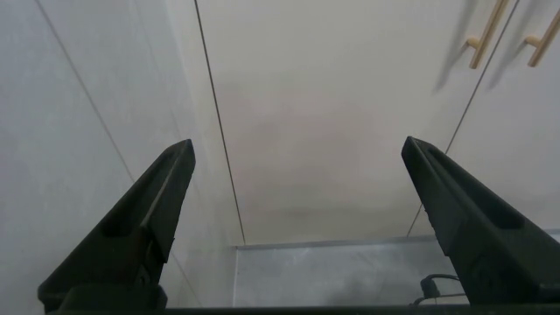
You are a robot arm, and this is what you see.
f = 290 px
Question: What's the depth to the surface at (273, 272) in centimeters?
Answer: About 70.0 cm.

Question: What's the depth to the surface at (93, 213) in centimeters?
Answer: About 22.5 cm.

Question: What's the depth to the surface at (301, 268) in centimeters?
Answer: About 71.0 cm.

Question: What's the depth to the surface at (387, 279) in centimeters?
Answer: About 70.4 cm.

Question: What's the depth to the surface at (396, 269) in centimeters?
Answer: About 72.2 cm.

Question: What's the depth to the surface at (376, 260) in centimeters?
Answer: About 73.5 cm.

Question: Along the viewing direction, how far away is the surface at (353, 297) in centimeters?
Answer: About 67.1 cm.

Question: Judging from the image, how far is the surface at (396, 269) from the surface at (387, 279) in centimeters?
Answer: About 4.1 cm.

